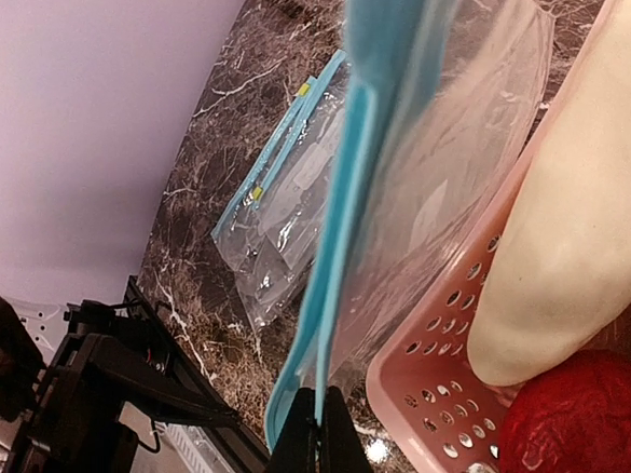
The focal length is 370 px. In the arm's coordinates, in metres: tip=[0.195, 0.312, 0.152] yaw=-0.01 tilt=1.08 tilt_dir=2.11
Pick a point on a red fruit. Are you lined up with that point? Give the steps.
Red fruit: at (588, 416)
Spot straight below the gripper: (490, 372)
Gap right in the picture ≈ 0.063 m
Gap up in the picture ≈ -0.017 m
Picture right, in the arm's axes = (cos(yaw), sin(yaw)) = (cos(-0.01), sin(-0.01)) = (1.000, -0.010)
Picture up, in the arm's axes = (-sin(yaw), cos(yaw)) = (0.010, 1.000)
Move = gap right · picture right + gap up · picture up = 0.063 · (1.000, -0.010) + (-0.017) · (0.010, 1.000) = (0.063, -0.018) m
New position = tip + move = (0.195, 0.312) + (0.063, -0.018) = (0.258, 0.294) m
Distance to move = √(0.063² + (-0.018)²) = 0.066 m
Lined up (within 0.02 m)? 0.066 ≥ 0.02, so no
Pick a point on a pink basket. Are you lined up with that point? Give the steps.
Pink basket: at (439, 413)
Spot straight below the gripper: (490, 372)
Gap right in the picture ≈ -0.007 m
Gap up in the picture ≈ -0.015 m
Picture right, in the arm's axes = (cos(yaw), sin(yaw)) = (cos(-0.01), sin(-0.01)) = (1.000, -0.010)
Picture up, in the arm's axes = (-sin(yaw), cos(yaw)) = (0.010, 1.000)
Move = gap right · picture right + gap up · picture up = -0.007 · (1.000, -0.010) + (-0.015) · (0.010, 1.000) = (-0.007, -0.015) m
New position = tip + move = (0.195, 0.312) + (-0.007, -0.015) = (0.188, 0.297) m
Distance to move = √((-0.007)² + (-0.015)²) = 0.017 m
Lined up (within 0.02 m)? 0.017 < 0.02, so yes
